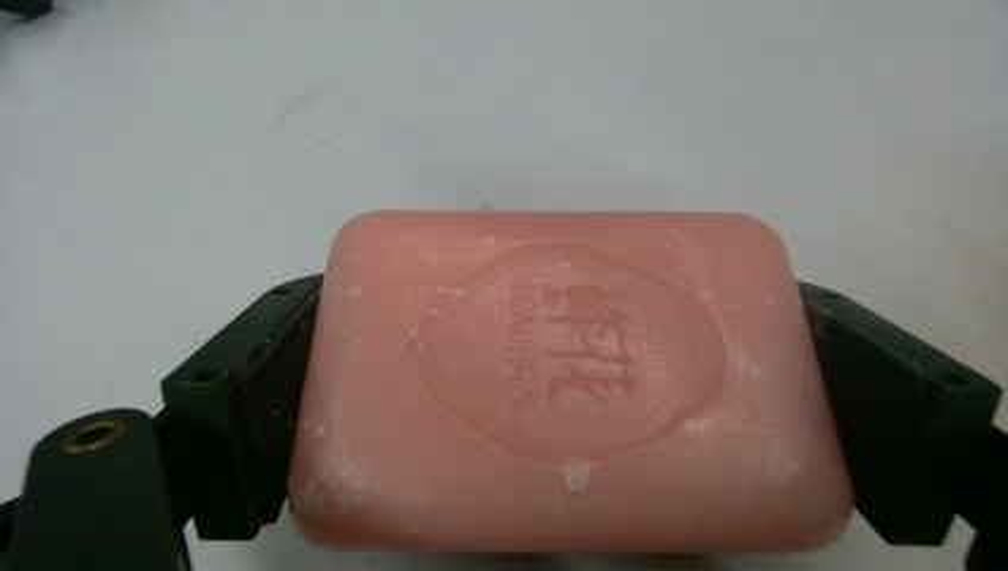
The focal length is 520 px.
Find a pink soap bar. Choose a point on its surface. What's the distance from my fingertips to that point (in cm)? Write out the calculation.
Where the fingertips would meet: pixel (544, 315), depth: about 11.2 cm
Pink soap bar: pixel (571, 381), depth: about 7.0 cm
Ahead = object depth - fingertip depth = 7.0 - 11.2 = -4.2 cm
Right of the fingertips: about 0.0 cm
Down from the fingertips: about 0.7 cm
Straight-line distance = sqrt(ahead^2 + right^2 + down^2) = sqrt((-4.2)^2 + 0.0^2 + 0.7^2) = 4.3 cm
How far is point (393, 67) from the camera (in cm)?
16.2
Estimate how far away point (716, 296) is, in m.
0.077
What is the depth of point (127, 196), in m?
0.139
